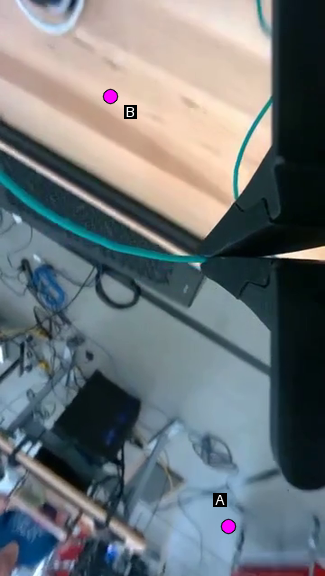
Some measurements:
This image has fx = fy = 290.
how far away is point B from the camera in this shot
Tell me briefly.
From the viewpoint of this photo, point B is 31.6 centimeters away.
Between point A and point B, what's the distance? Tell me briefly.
Straight-line distance, point A to point B: 389.0 centimeters.
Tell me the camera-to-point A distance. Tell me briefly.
The camera is separated from point A by 300.2 centimeters.
